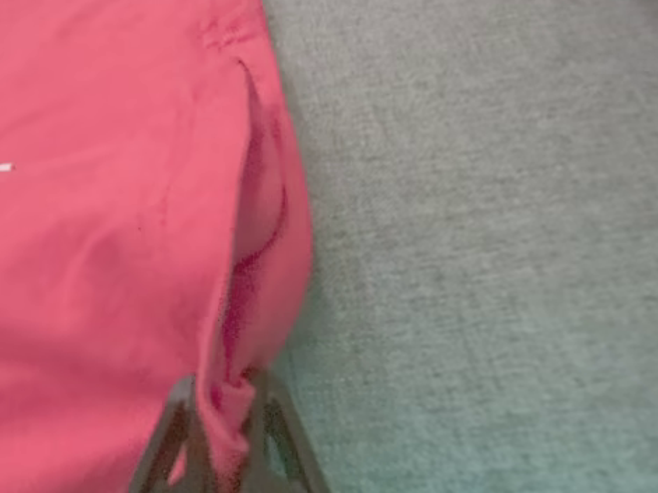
depth of pixel (213, 345)

99 millimeters

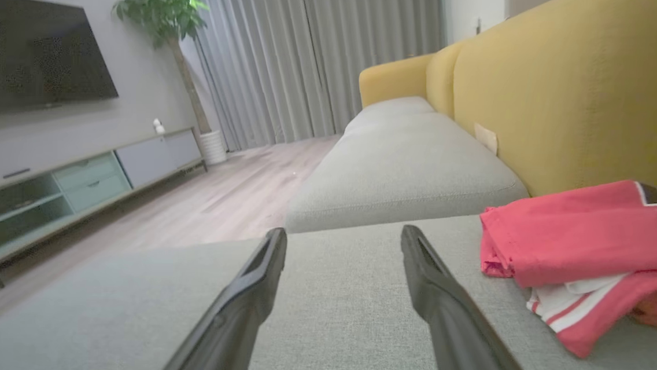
depth of pixel (473, 129)

1088 millimeters

